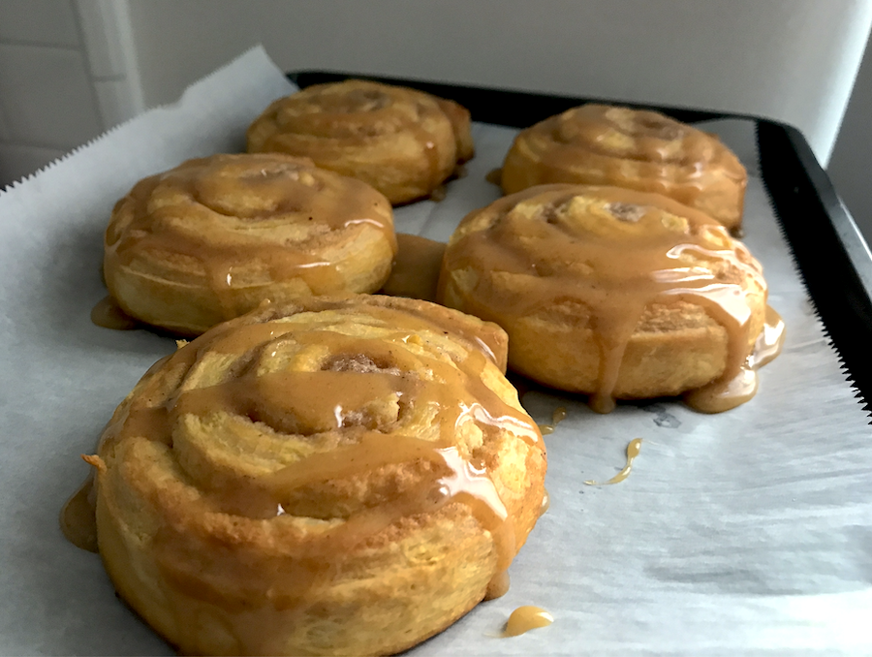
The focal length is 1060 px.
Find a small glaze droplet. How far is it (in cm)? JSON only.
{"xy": [626, 470], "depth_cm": 27.2}
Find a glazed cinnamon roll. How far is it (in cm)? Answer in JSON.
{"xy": [612, 293], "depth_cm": 28.6}
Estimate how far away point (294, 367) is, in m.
0.245
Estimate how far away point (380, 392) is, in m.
0.240
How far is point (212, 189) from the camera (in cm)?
32.3
